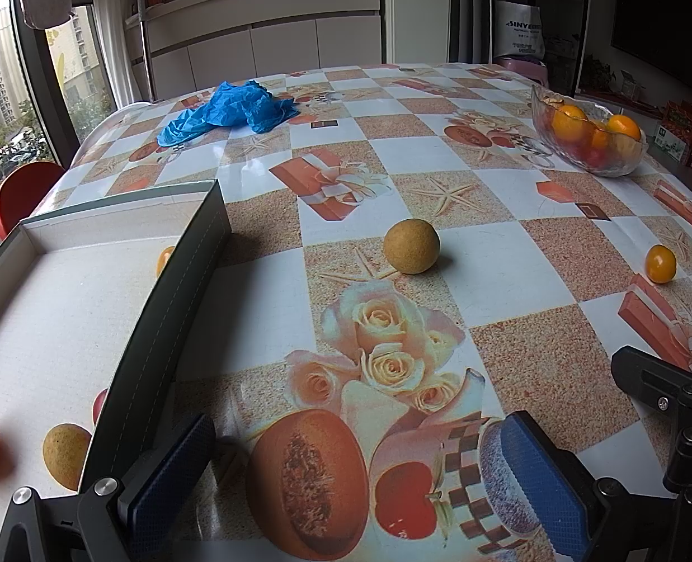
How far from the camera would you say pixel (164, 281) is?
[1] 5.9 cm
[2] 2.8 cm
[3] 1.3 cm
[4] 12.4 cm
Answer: [4] 12.4 cm
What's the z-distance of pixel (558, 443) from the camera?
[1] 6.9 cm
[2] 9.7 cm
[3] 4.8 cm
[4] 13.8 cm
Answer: [2] 9.7 cm
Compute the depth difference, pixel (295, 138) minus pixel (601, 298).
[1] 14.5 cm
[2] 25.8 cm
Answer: [1] 14.5 cm
